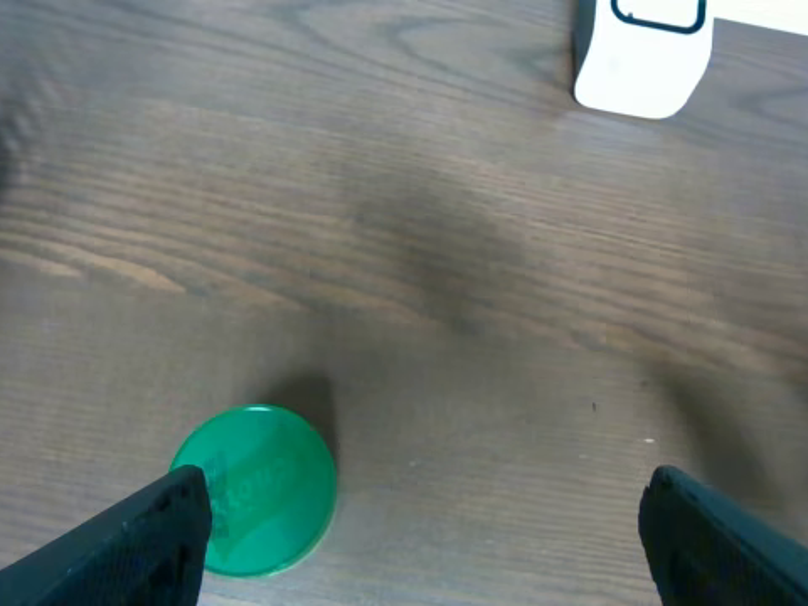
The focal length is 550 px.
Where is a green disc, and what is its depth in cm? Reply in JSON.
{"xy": [258, 451], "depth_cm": 21.4}
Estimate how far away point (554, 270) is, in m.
0.367
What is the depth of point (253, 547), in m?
0.200
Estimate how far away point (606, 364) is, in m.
0.344
